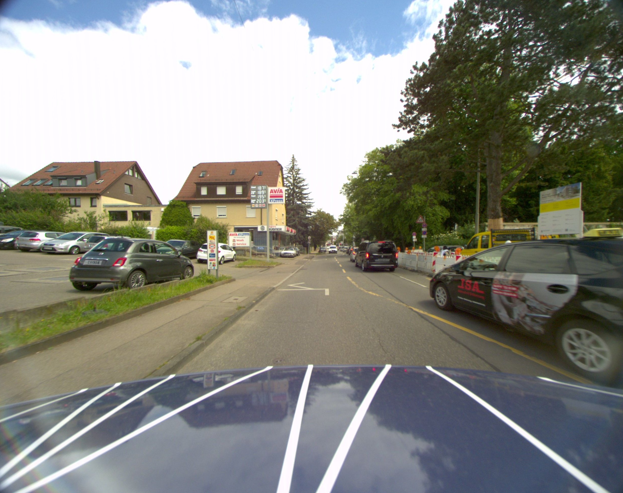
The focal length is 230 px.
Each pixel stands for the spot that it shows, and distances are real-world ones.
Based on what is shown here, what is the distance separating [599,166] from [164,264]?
38.6 m

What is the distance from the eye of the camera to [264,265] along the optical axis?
17425 millimetres

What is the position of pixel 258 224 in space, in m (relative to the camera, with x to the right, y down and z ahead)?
(-6.73, -2.69, 29.03)

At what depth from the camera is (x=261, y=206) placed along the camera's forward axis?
61.5 ft

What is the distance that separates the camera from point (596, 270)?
255cm

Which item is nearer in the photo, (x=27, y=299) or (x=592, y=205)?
(x=27, y=299)

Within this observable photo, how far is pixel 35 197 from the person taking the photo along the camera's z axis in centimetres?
2260

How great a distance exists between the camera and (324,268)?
17399mm

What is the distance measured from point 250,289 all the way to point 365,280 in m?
5.39

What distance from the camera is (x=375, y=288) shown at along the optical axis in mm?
8711

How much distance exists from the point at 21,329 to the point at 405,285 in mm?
10078

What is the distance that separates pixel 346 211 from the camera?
69547 mm

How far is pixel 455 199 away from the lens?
26777 millimetres

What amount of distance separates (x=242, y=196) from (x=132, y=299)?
2497cm

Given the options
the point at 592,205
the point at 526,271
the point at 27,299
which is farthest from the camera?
the point at 592,205

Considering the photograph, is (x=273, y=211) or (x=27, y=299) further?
(x=273, y=211)

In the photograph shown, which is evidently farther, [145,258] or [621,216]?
[621,216]

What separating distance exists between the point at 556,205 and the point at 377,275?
1038 centimetres

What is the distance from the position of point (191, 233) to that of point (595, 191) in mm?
41804

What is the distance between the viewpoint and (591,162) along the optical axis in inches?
1036

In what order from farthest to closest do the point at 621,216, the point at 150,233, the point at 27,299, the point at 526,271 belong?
the point at 621,216, the point at 150,233, the point at 27,299, the point at 526,271

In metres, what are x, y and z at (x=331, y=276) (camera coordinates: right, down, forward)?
(1.10, 1.65, 12.49)

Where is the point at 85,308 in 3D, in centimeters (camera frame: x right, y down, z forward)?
(-447, 122, 452)
